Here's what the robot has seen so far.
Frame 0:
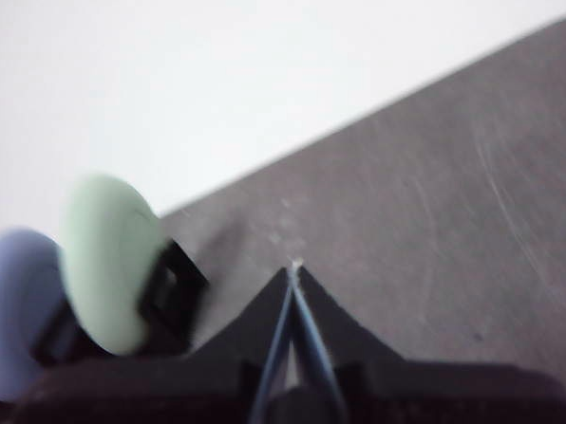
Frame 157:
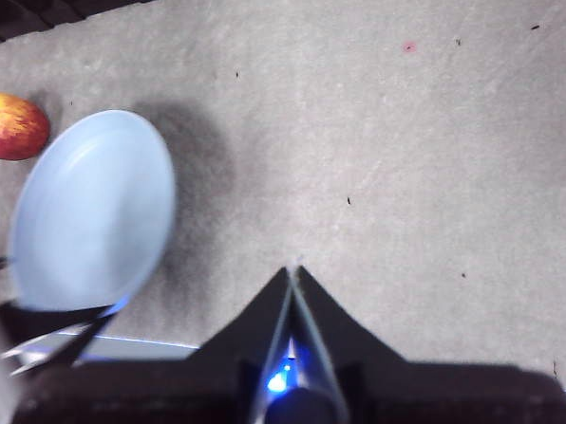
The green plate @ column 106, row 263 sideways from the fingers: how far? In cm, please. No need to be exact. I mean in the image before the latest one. 18 centimetres left.
